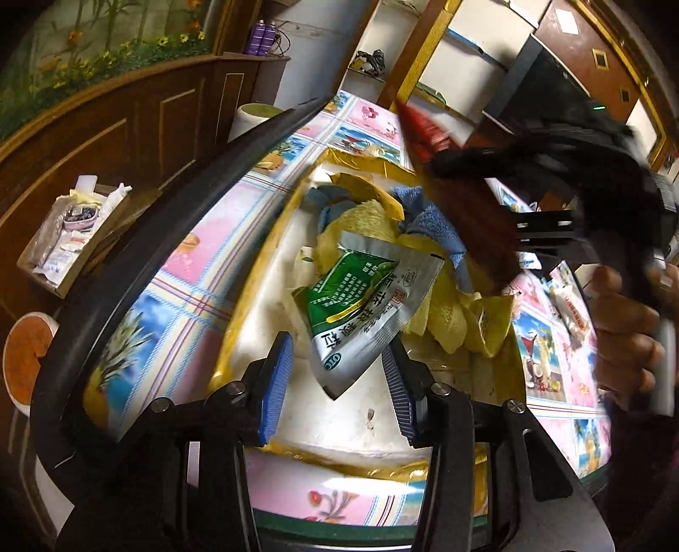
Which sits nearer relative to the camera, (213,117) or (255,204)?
(255,204)

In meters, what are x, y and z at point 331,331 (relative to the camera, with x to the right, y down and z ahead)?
(-0.002, 0.022, 0.105)

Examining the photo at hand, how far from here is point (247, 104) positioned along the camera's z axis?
3.348 ft

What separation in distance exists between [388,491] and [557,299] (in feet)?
1.432

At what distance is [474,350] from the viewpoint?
0.177 meters

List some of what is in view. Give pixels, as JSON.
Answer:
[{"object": "gold-rimmed box", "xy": [237, 339]}]

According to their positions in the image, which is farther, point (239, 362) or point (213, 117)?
point (213, 117)

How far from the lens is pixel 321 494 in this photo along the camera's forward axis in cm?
10.3

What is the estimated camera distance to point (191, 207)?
0.185m

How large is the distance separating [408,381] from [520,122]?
1755 mm

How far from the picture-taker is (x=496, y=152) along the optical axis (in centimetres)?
11.4

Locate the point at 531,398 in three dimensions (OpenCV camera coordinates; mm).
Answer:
(206, 128, 198)

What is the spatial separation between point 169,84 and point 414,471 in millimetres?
1178

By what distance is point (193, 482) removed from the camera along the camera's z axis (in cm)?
8.5

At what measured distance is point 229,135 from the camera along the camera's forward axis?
1.072m

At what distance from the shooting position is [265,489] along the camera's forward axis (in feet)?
0.317

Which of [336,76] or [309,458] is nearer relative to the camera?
[309,458]

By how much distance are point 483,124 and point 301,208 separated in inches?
66.55
